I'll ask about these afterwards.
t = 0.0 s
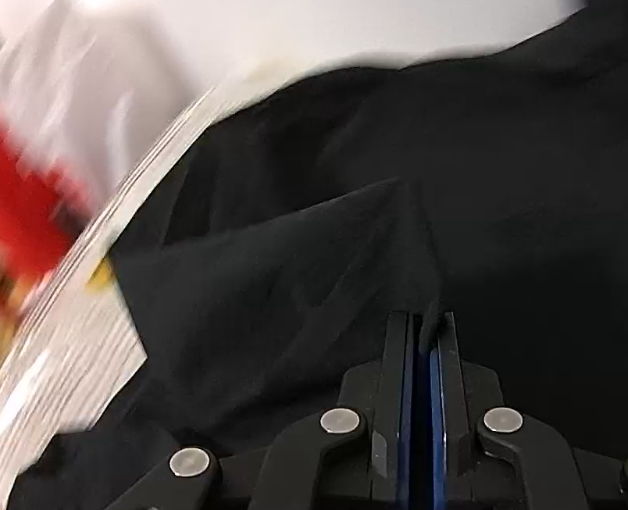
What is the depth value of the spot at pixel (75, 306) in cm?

In this image, the depth of the spot at pixel (75, 306) is roughly 31.8cm.

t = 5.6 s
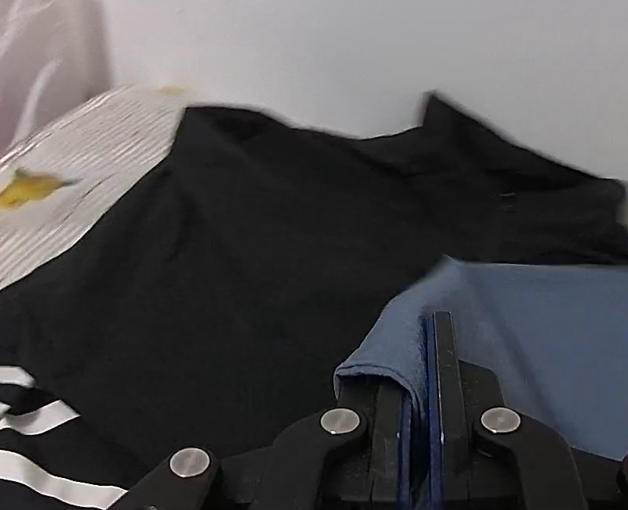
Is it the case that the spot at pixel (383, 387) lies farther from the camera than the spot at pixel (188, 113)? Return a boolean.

False

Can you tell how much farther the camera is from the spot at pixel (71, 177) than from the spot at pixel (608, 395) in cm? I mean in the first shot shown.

Seen from the camera, the spot at pixel (71, 177) lies further off than the spot at pixel (608, 395) by about 38.0cm.

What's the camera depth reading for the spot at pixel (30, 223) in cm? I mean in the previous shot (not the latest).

The scene depth at the spot at pixel (30, 223) is 58.7cm.

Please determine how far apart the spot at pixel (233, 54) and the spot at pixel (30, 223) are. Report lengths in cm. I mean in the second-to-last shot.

The estimated distance from the spot at pixel (30, 223) to the spot at pixel (233, 54) is 37.2cm.

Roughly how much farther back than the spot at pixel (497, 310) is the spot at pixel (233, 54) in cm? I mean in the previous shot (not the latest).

Along the optical axis, the spot at pixel (233, 54) is offset behind the spot at pixel (497, 310) by 26.9cm.

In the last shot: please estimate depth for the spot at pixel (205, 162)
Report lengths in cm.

The camera is separated from the spot at pixel (205, 162) by 38.1cm.

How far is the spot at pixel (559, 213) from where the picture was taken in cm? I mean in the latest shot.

The distance from the camera to the spot at pixel (559, 213) is 39.0cm.

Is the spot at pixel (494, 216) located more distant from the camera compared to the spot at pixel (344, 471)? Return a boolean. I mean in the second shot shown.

True

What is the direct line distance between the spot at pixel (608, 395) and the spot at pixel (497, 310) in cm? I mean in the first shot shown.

The distance separating the spot at pixel (608, 395) and the spot at pixel (497, 310) is roughly 6.1cm.

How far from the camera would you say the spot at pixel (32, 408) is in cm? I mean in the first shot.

By my estimate, the spot at pixel (32, 408) is 27.3cm from the camera.

